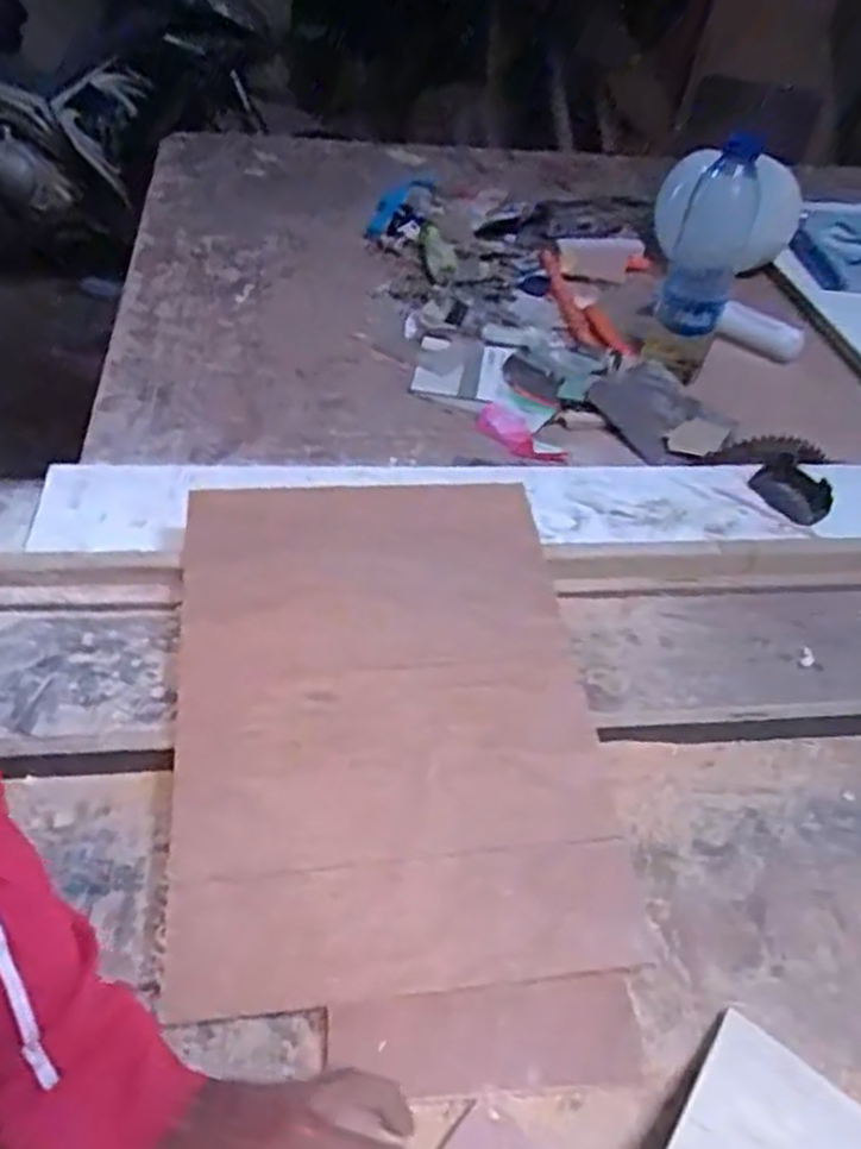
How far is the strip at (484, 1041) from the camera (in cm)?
44.2
